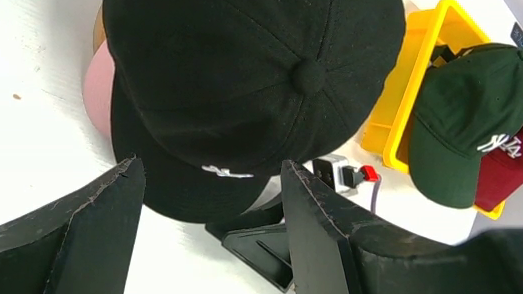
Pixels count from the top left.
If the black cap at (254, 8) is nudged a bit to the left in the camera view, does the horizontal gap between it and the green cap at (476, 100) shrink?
No
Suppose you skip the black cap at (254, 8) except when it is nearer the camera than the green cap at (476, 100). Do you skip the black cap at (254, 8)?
No
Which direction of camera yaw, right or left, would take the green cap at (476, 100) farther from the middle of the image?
Left
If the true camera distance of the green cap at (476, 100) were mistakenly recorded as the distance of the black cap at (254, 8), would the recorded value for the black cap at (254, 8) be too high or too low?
Too high
